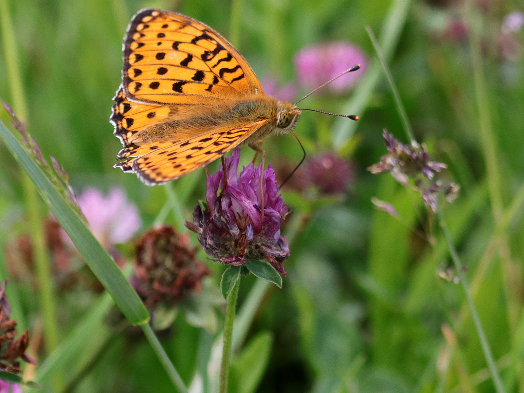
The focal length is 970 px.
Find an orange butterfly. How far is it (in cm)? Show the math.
Pixel: (187, 99)
Edges: (124, 67), (356, 117)
Span in pixels = sqrt((356 - 124)^2 + (117 - 67)^2) = 237 px
True span ≈ 4.3 cm
Distance = focal length * true span / span in pixels = 970 * 4.3 / 237 = 17.6 cm
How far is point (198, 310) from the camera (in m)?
0.168
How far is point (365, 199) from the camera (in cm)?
25.4
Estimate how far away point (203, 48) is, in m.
0.178
